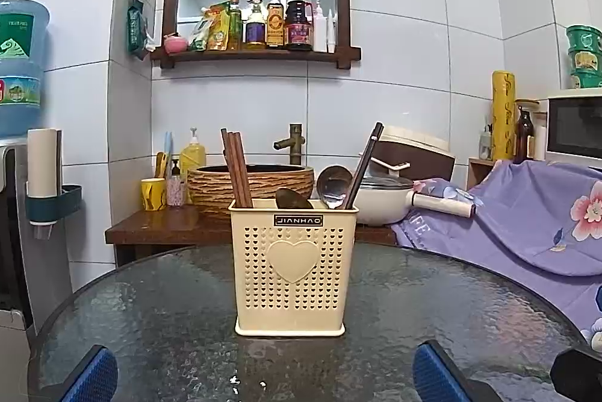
| the cream utensil holder at (291,256) span across (millimetres) | 131 |
| the woven basin depth value (millimetres) | 990 |
